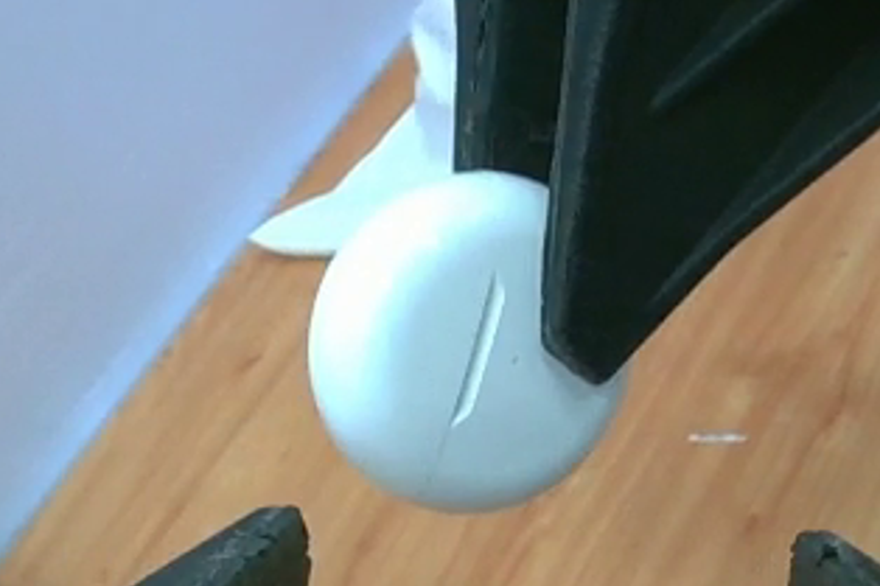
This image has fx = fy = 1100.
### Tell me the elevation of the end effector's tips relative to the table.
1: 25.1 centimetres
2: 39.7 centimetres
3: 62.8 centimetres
1

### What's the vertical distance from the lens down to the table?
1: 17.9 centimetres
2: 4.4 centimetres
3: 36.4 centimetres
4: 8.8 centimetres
3

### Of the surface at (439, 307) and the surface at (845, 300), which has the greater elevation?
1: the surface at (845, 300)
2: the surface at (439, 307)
2

